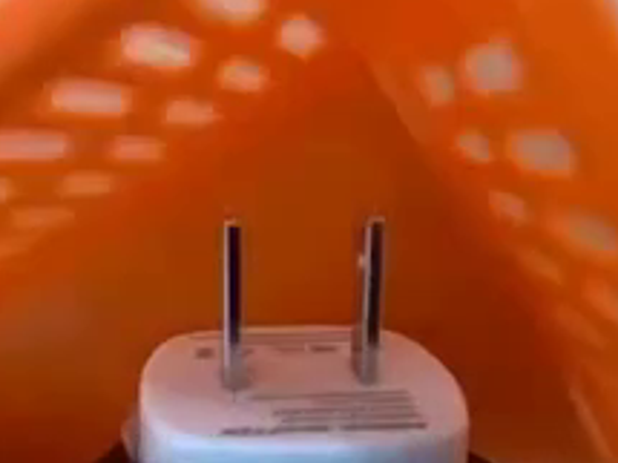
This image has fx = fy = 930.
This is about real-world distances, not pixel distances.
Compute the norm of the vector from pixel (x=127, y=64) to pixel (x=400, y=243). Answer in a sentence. distance from pixel (x=127, y=64) to pixel (x=400, y=243) is roughly 0.040 meters
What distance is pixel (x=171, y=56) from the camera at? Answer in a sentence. Relative to the camera, pixel (x=171, y=56) sits at a depth of 0.113 meters.
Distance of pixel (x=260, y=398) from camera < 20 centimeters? yes
